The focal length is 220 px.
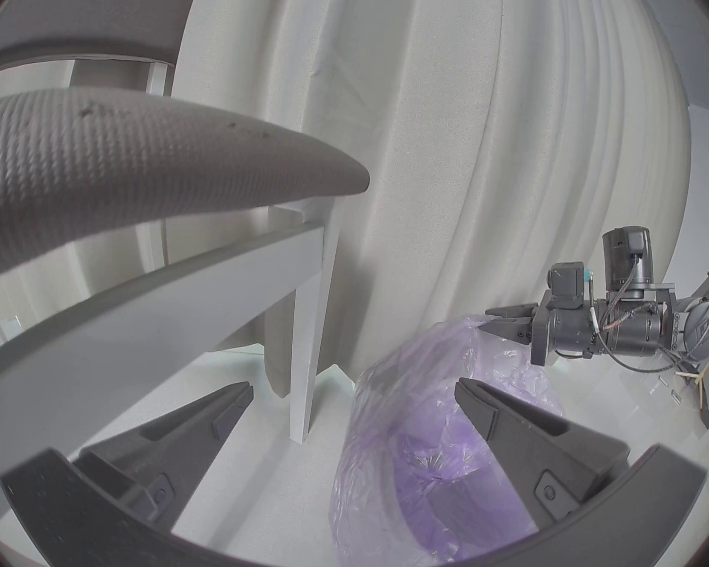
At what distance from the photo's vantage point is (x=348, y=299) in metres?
0.430

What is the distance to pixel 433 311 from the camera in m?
0.440

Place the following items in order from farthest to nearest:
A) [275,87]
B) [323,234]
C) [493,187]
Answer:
[493,187], [275,87], [323,234]

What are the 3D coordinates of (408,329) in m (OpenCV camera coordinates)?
(0.097, 0.083, 0.387)

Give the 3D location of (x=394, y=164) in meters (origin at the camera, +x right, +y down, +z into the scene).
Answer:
(0.062, -0.181, 0.309)

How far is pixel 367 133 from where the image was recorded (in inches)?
11.06

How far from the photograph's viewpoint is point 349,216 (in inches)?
13.36

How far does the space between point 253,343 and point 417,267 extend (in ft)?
1.327

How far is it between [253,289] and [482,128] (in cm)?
32.4

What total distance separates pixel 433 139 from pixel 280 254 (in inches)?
11.13

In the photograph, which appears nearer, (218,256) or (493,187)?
(218,256)

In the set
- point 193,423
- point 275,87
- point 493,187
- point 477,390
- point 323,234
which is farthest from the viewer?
point 493,187

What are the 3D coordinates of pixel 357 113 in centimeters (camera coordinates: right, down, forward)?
(0.5, -22.9, 24.9)

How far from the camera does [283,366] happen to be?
14.70 inches

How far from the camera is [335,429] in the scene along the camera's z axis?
0.383 metres

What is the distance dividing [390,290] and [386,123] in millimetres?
273

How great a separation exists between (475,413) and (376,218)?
321 mm

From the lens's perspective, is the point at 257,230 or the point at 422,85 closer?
the point at 422,85

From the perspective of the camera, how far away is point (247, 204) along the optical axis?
6.3cm

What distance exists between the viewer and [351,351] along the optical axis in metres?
0.465

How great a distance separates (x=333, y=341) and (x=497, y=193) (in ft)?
1.395

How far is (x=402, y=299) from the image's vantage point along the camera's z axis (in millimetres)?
370

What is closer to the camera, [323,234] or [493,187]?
[323,234]
